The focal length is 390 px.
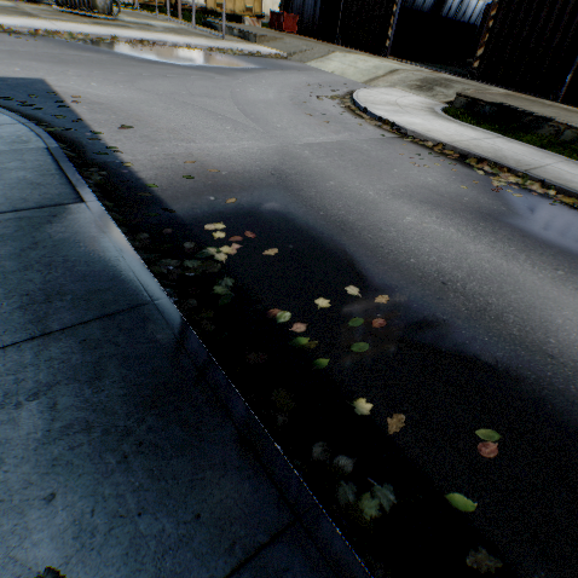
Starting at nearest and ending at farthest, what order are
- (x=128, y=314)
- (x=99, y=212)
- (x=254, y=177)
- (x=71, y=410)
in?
(x=71, y=410), (x=128, y=314), (x=99, y=212), (x=254, y=177)

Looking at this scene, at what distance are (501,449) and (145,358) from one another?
2442 millimetres

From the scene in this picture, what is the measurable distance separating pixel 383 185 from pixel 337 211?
1.53 m

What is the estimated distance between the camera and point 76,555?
5.97ft

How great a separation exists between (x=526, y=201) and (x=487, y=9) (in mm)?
29779

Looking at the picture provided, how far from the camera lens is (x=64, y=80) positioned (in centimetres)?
913

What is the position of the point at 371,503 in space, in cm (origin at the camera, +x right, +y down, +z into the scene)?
(48, 119, 225)

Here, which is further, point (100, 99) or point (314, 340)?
point (100, 99)

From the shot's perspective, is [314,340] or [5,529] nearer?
[5,529]

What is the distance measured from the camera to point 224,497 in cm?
204

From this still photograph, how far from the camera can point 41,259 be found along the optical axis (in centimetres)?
338

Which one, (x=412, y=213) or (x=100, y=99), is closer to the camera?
(x=412, y=213)

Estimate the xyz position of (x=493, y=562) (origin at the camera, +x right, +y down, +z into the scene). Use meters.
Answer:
(1.08, 1.42, 2.06)

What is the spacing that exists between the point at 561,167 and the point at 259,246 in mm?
8004

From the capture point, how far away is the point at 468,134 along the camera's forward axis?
961 cm

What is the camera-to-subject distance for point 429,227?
205 inches

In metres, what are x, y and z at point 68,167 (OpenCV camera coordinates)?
(-2.65, -1.50, 4.87)

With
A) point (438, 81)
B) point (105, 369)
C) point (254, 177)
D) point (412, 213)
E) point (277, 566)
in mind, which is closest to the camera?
point (277, 566)

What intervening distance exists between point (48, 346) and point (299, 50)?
72.4ft

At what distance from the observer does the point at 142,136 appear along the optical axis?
6731mm

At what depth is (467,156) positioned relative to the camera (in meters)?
8.26

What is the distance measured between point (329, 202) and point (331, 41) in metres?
24.9

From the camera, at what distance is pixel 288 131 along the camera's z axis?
8.23 m
